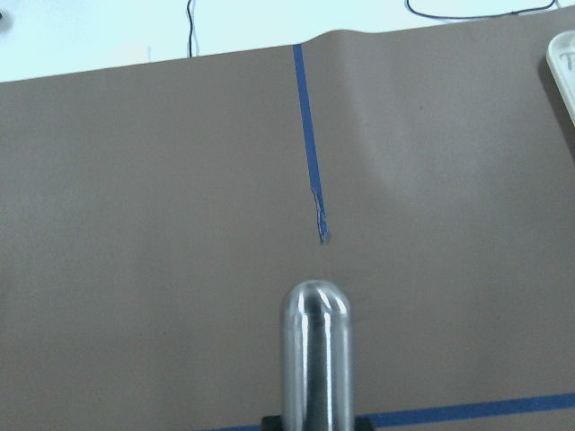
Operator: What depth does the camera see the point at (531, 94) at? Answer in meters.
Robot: 0.43 m
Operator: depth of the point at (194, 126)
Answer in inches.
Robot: 18 in
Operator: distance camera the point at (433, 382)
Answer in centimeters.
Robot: 32 cm
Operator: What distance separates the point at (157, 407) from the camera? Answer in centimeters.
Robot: 33 cm
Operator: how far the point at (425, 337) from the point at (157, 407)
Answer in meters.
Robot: 0.22 m
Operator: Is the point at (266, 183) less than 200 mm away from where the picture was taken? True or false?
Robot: false
